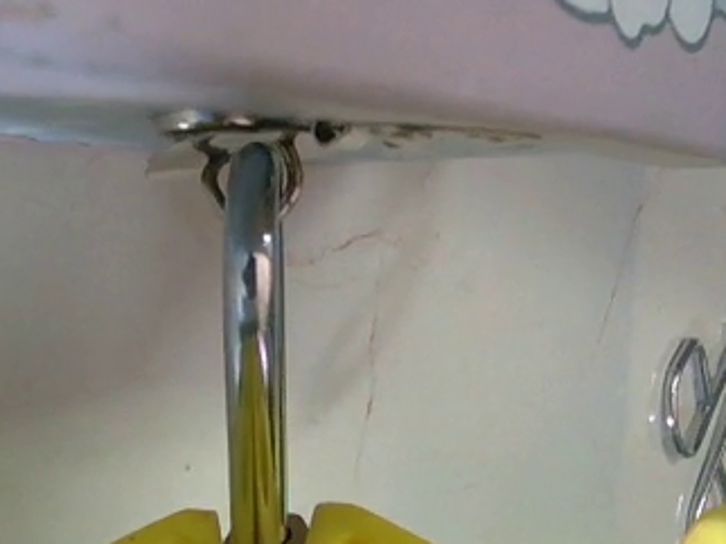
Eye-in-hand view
Work out how far the spot at pixel (269, 240) is from the camera's viewpoint. Tell me briefly.
=> I'd estimate 7 cm.
The spot at pixel (260, 445) — depth? Tell me briefly.
=> It's about 8 cm away.
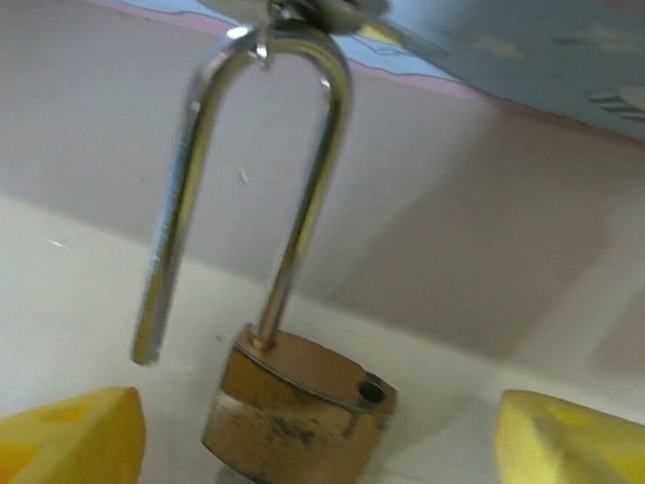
Work out how far the spot at pixel (207, 380) is from the camera's viewpoint. Tell me briefly.
=> I'd estimate 12 cm.
The spot at pixel (137, 209) — depth? Tell me briefly.
=> It's about 12 cm away.
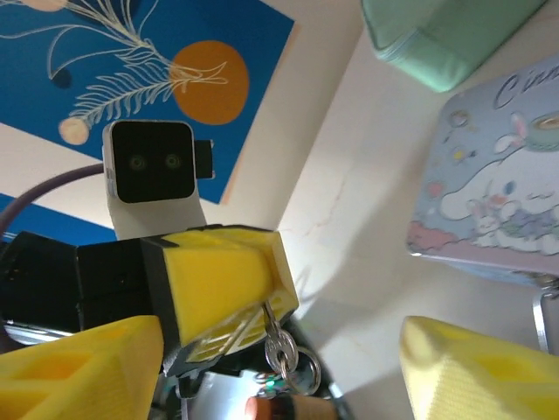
Work out how far the spot at pixel (456, 111) is from the camera's viewpoint. Tell me briefly.
=> I'd estimate 26 cm.
The spot at pixel (122, 334) — depth? Tell me briefly.
=> It's about 8 cm away.
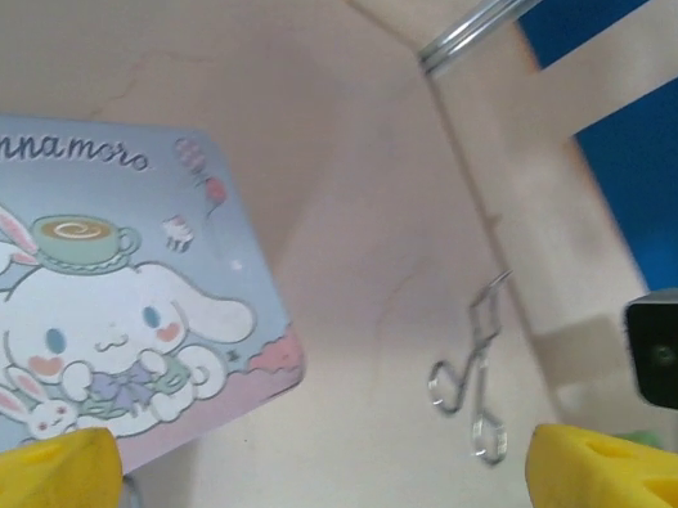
Work out how far the spot at pixel (341, 356) is from the camera's viewpoint. Tell me briefly.
=> I'd estimate 36 cm.
The spot at pixel (540, 184) — depth? Tell me briefly.
=> It's about 72 cm away.
